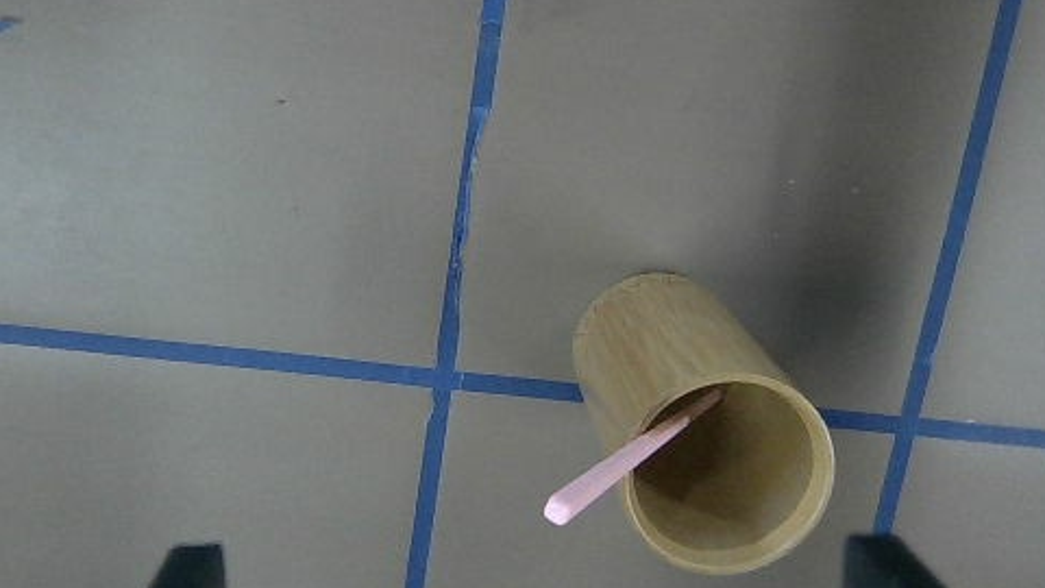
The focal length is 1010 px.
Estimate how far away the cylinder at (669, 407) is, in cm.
45.3
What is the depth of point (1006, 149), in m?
0.485
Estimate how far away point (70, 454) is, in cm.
50.9
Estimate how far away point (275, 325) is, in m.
0.497
